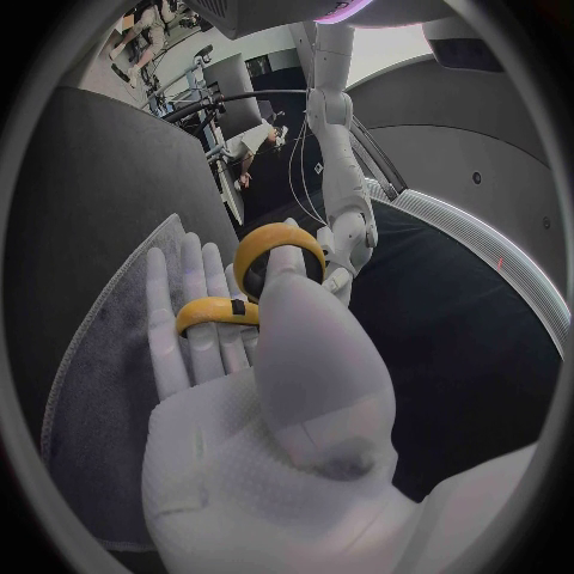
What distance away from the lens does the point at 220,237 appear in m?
0.456

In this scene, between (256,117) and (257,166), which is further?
(257,166)

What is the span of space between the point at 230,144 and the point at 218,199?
1015 mm

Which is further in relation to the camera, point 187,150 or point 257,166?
point 257,166

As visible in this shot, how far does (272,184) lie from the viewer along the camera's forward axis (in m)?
2.379

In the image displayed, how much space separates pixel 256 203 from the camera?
244.4 cm

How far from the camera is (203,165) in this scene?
468 millimetres

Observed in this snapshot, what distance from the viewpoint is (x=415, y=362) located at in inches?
24.35

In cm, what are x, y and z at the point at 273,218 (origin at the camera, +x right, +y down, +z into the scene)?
(-14.8, -82.9, 236.1)

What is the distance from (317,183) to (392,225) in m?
1.698

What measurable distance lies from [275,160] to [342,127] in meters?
2.316

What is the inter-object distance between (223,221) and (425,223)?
1761 millimetres

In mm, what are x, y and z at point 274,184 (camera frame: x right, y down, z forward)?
(-137, -1307, 2392)

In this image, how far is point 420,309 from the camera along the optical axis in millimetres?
764

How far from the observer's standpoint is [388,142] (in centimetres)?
117.7

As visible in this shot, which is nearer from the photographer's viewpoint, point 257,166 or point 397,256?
point 397,256

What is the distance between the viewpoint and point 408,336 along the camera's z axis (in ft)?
2.332

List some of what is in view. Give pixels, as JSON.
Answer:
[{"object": "mat", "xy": [109, 359]}]
